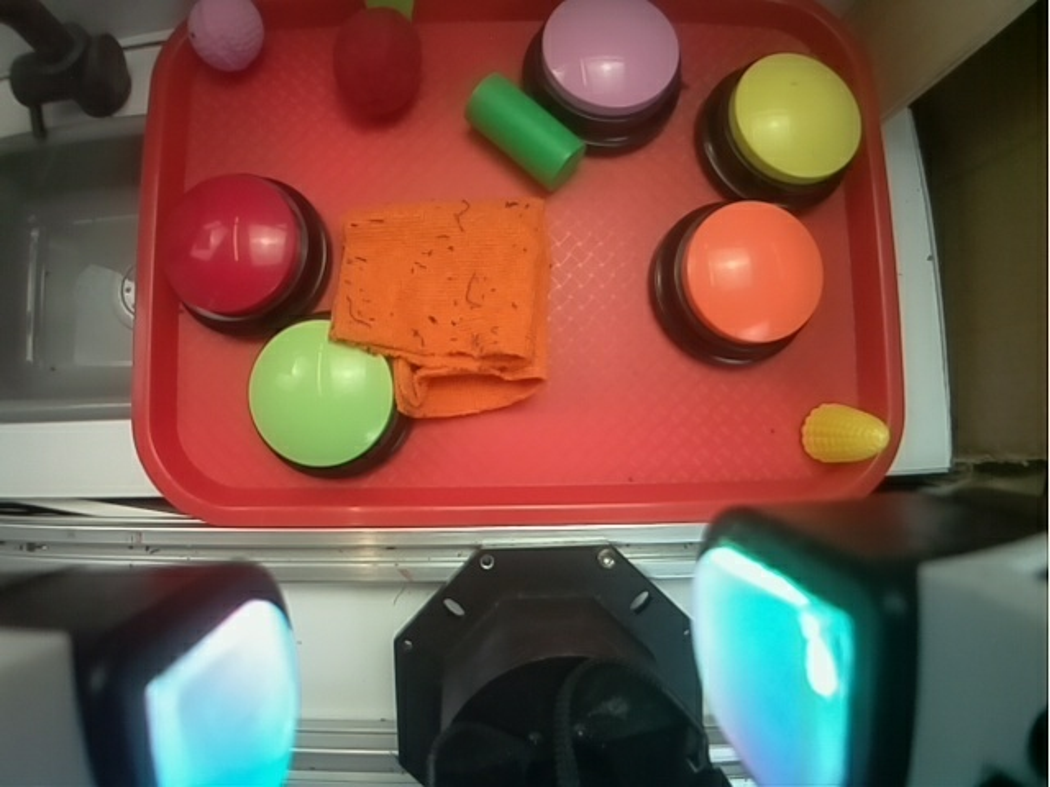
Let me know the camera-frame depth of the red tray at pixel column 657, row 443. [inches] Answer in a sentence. Measured from the camera, the red tray at pixel column 657, row 443 is 11.5 in away.
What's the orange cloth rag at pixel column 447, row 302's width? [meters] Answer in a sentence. The physical width of the orange cloth rag at pixel column 447, row 302 comes out to 0.104 m.
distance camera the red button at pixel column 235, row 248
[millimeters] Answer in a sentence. The depth of the red button at pixel column 235, row 248 is 256 mm.
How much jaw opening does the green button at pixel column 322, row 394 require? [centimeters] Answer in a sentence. The span of the green button at pixel column 322, row 394 from edge to edge is 7.7 cm.
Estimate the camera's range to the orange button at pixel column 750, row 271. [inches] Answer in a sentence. From the viewpoint of this photo, the orange button at pixel column 750, row 271 is 10.3 in away.
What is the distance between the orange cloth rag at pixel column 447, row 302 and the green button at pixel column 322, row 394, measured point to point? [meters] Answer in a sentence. In the real scene, the orange cloth rag at pixel column 447, row 302 and the green button at pixel column 322, row 394 are separated by 0.076 m, point to point.
